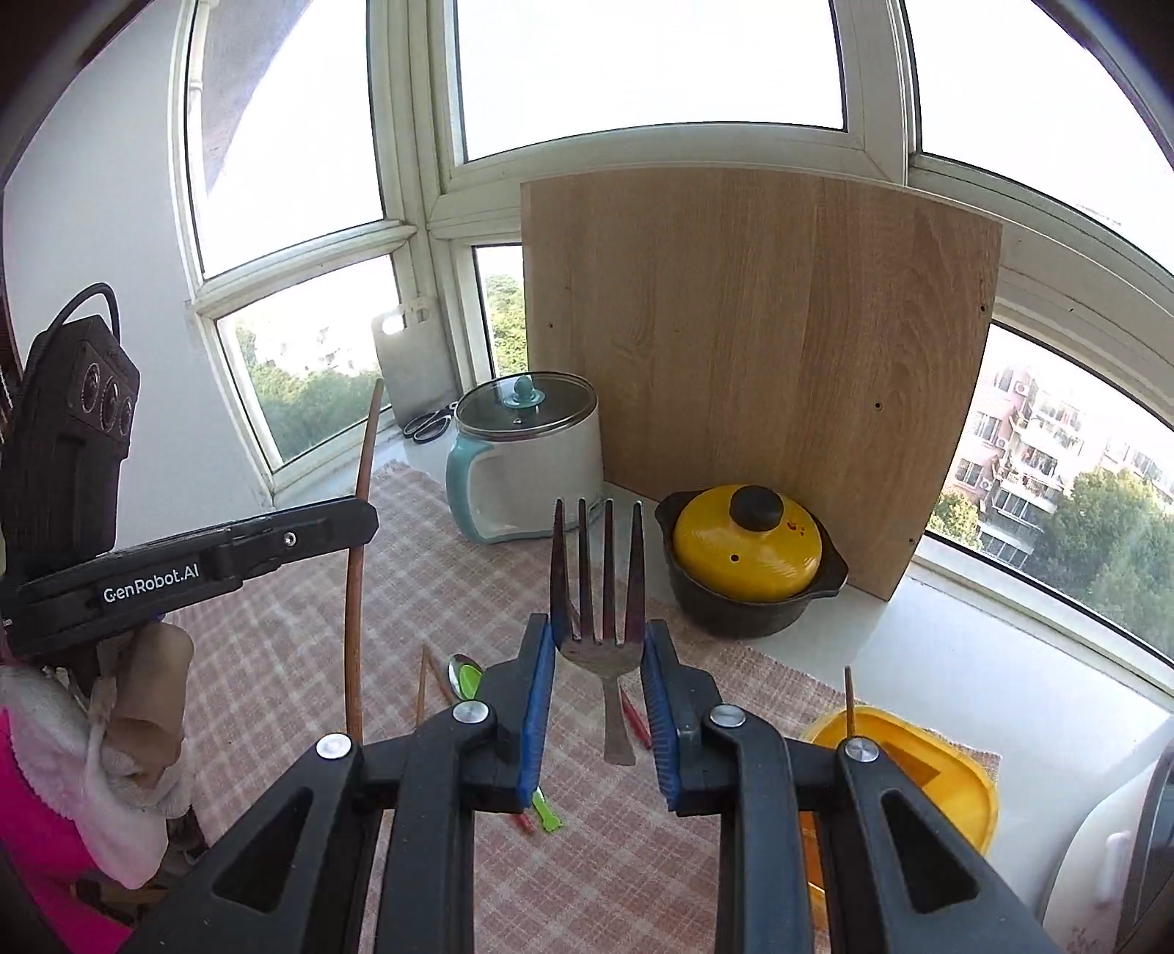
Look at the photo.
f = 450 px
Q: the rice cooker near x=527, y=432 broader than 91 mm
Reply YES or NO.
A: YES
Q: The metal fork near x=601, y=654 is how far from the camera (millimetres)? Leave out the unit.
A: 117
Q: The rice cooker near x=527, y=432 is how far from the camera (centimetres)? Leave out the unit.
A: 45.9
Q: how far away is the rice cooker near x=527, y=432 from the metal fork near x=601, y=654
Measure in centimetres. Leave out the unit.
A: 36.9
